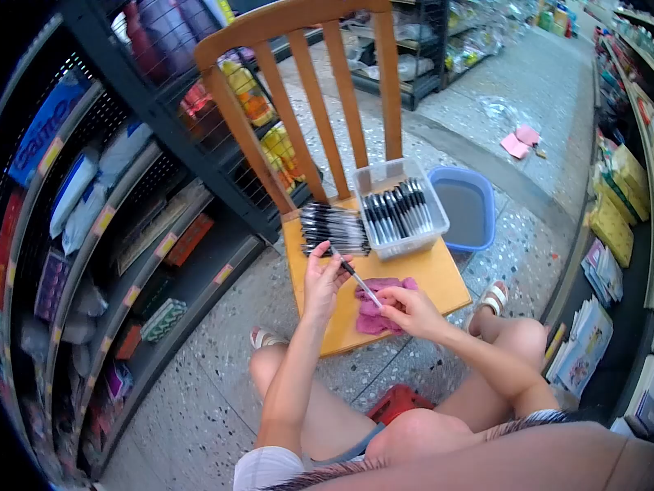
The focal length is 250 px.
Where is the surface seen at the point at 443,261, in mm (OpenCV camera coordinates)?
(257, 34, 515)

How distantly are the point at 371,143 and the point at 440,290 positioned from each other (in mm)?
920

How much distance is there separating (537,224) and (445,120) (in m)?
0.727

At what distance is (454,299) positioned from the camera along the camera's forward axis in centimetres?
47.1

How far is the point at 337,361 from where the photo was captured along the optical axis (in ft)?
2.738

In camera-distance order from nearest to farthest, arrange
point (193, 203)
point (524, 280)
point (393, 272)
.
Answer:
point (393, 272)
point (193, 203)
point (524, 280)

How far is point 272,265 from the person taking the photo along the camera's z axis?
40.25 inches

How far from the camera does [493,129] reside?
103.7 centimetres

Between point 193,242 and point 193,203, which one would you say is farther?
point 193,242

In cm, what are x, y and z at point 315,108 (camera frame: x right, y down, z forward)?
(-2.7, -25.8, 42.3)

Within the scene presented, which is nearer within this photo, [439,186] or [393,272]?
[393,272]

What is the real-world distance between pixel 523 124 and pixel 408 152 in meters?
0.783

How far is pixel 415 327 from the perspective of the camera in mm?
360

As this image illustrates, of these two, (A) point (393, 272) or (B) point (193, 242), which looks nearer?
(A) point (393, 272)

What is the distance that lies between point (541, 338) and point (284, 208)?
65.7cm

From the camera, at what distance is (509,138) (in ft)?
3.217

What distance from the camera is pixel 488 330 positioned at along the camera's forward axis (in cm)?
51.3

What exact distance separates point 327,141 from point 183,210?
0.506 m

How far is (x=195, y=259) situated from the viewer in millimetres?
1003

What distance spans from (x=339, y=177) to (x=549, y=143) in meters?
1.303

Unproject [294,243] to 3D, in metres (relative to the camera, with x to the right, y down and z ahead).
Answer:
(-0.080, -0.005, 0.607)

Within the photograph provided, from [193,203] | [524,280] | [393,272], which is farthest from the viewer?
[524,280]

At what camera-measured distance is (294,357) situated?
384 millimetres
